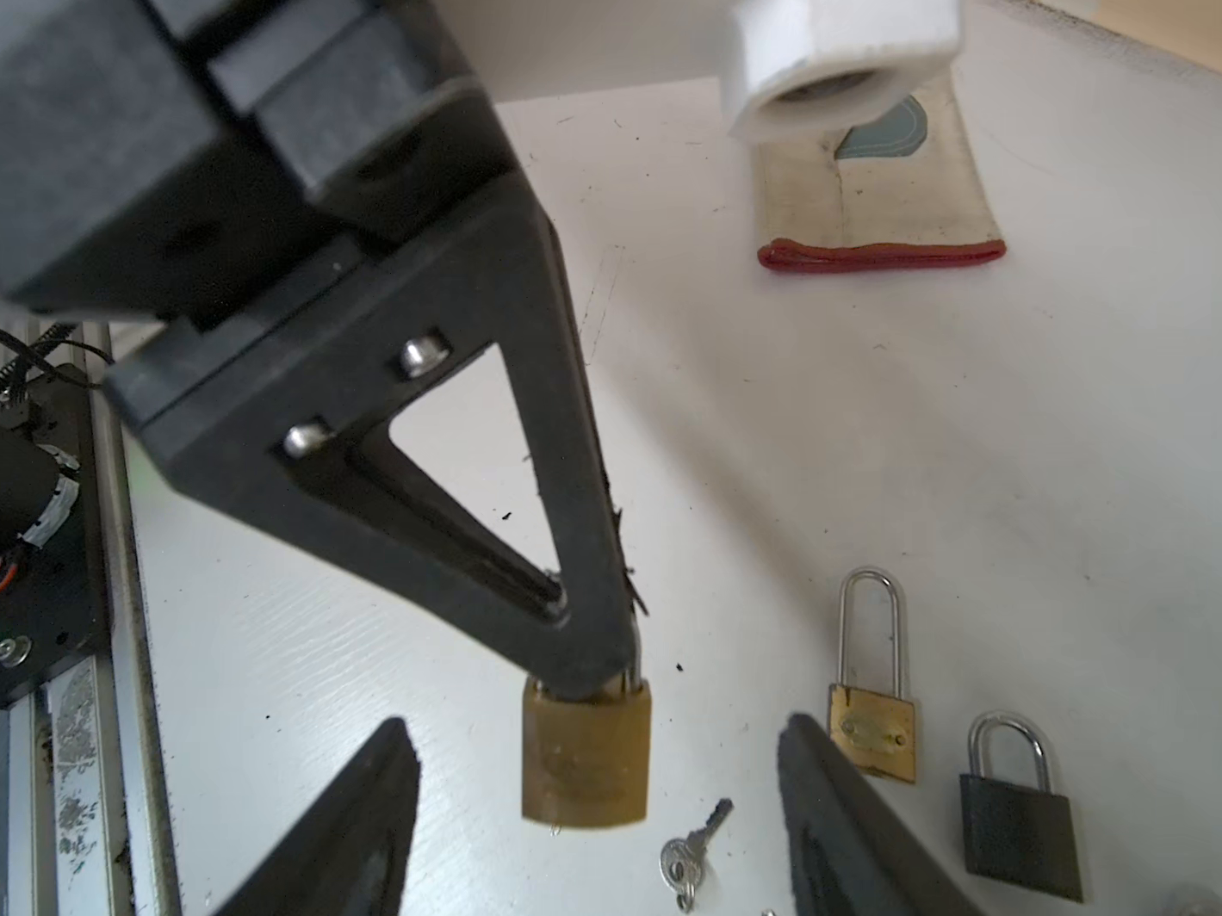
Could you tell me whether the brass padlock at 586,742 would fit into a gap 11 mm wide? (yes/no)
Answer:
No
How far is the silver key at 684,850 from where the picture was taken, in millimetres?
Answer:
I'd say 213 mm.
